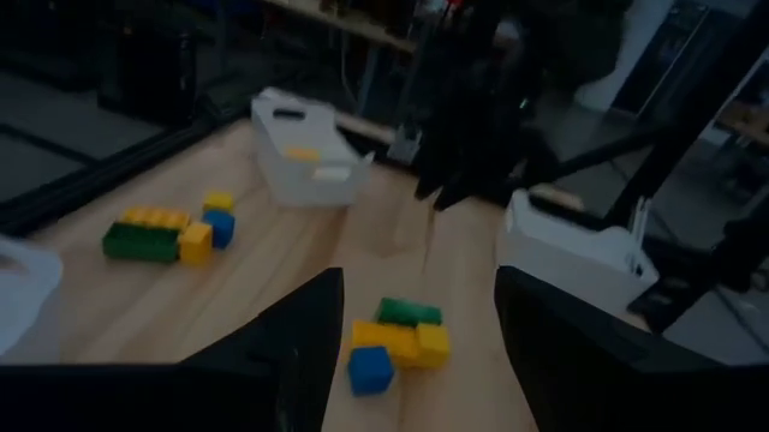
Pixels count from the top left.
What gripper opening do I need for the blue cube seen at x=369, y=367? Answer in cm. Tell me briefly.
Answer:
The blue cube seen at x=369, y=367 is approximately 3.9 cm in width.
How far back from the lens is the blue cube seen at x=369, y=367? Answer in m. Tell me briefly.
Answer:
Looking through the camera, the blue cube seen at x=369, y=367 is about 0.329 m away.
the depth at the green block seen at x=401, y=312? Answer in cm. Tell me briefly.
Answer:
In camera coordinates, the green block seen at x=401, y=312 has a depth of 39.1 cm.
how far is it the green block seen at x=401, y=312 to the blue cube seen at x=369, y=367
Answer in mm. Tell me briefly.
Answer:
The green block seen at x=401, y=312 and the blue cube seen at x=369, y=367 are 76 mm apart.
